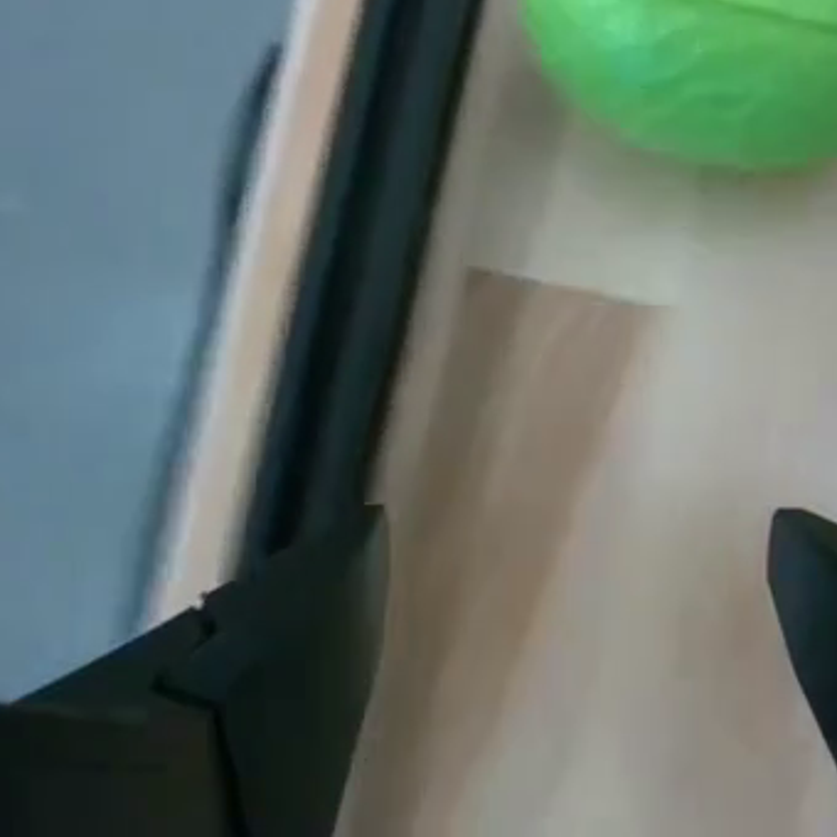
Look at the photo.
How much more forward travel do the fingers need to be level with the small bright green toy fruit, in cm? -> Still 4.3 centimeters.
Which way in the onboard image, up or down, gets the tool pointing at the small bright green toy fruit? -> Camera frame says up.
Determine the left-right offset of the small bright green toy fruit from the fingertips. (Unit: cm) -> 2.7 centimeters to the right or so.
